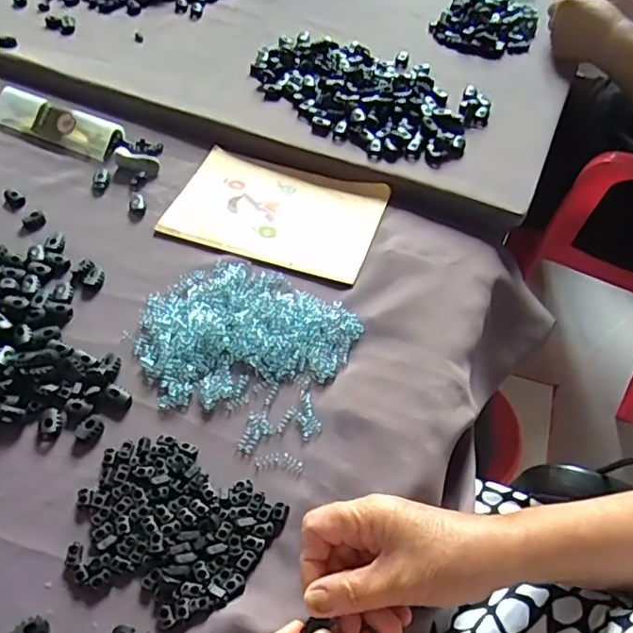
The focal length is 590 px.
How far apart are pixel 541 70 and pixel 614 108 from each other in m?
0.16

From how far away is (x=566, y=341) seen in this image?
1.25 meters

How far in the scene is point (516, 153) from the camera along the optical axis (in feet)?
2.28

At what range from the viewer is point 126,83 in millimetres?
732

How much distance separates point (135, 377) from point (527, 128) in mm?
544

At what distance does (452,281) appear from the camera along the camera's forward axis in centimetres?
56.9

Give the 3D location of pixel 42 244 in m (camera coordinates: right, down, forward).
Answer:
(-0.263, -0.068, 0.575)

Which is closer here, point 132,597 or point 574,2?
point 132,597

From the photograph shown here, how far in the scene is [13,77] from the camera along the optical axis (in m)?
0.76

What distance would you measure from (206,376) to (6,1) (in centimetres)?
72.1

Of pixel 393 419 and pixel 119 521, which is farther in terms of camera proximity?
pixel 393 419

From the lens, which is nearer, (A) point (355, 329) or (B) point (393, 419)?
(B) point (393, 419)

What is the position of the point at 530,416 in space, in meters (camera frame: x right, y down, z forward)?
(0.328, 0.153, 0.886)

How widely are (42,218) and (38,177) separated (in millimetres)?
69

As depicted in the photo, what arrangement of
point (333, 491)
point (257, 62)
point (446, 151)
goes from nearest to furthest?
point (333, 491)
point (446, 151)
point (257, 62)

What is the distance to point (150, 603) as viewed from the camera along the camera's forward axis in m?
0.38

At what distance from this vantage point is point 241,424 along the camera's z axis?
46.6cm

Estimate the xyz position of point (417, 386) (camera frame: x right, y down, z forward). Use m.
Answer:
(0.085, 0.059, 0.489)

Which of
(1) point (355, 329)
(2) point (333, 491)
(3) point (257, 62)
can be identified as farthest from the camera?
(3) point (257, 62)

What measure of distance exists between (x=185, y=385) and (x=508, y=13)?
73.5cm

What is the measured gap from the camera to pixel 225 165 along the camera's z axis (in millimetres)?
672

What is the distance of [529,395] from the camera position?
90.7 centimetres

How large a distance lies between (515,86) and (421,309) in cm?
40.8
